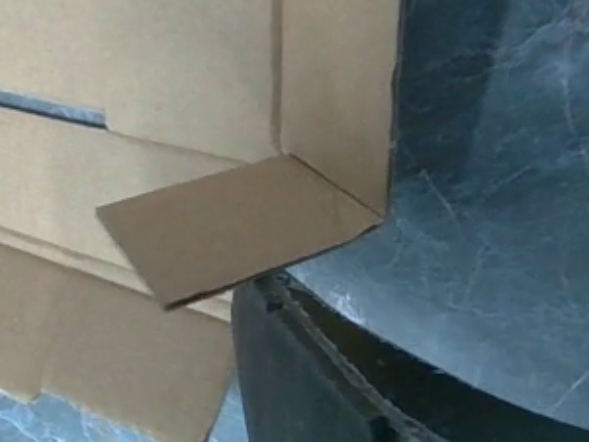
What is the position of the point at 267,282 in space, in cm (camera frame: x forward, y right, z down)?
(13.1, -0.5, 0.9)

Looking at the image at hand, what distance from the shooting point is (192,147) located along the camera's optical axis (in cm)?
16.7

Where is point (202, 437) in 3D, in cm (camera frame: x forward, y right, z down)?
(17.0, -1.9, 4.3)

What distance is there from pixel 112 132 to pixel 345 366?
0.095 meters

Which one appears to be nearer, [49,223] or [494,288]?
[494,288]

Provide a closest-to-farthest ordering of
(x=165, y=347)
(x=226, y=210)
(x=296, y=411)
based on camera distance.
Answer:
1. (x=296, y=411)
2. (x=226, y=210)
3. (x=165, y=347)

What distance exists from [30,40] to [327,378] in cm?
11.3

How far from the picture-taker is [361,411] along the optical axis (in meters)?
0.084

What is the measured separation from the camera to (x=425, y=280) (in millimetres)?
160

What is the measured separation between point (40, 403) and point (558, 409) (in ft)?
0.388

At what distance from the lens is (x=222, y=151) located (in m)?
0.164

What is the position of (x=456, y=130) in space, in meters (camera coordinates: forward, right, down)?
(0.151, 0.026, -0.015)

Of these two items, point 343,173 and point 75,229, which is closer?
point 343,173

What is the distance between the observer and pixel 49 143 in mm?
182

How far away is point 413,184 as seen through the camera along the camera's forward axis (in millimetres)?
156

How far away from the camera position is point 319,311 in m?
0.117

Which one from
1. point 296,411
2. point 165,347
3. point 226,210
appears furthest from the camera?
point 165,347

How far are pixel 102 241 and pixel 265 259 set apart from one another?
6.3 cm

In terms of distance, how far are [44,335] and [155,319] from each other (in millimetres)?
27

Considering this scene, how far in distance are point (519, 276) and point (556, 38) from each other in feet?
0.129

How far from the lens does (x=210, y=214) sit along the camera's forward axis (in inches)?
5.47

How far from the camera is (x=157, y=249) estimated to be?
0.431 ft

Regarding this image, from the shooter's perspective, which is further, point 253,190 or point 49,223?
point 49,223
